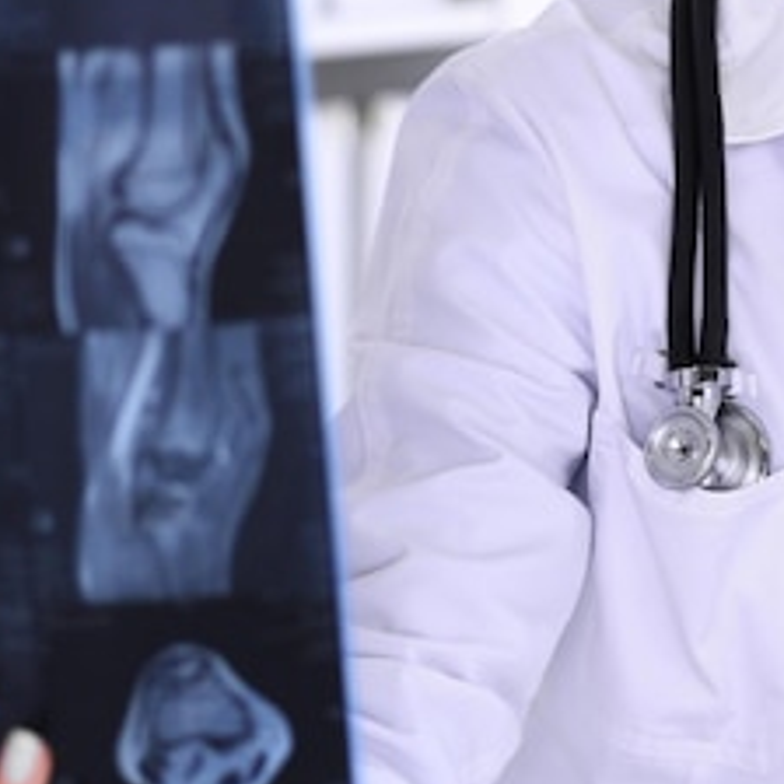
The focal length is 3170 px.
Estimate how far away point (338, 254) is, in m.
2.264
